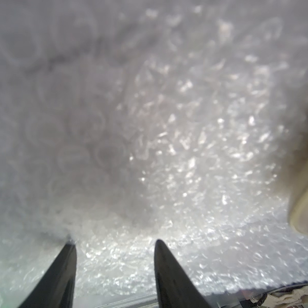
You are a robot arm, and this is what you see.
How far back from the lens is the surface at <255, 240>? Answer in centimeters. A rough figure will do.
15
Okay, the surface at <153, 211> versus the surface at <180, 135>: which one's closer to the camera?
surface at <180, 135>
distance from camera to the surface at <274, 146>? Answer in centimeters. A rough figure will do.
8
I want to know how far the surface at <307, 176> is from the camera. Answer in centimeters. A rough figure will do.
8
i need the depth for the surface at <79, 237>
Answer in centimeters. A rough figure will do.
8
What's the distance from my viewpoint to the surface at <220, 205>? Answer in centimeters. A rough figure will do.
10
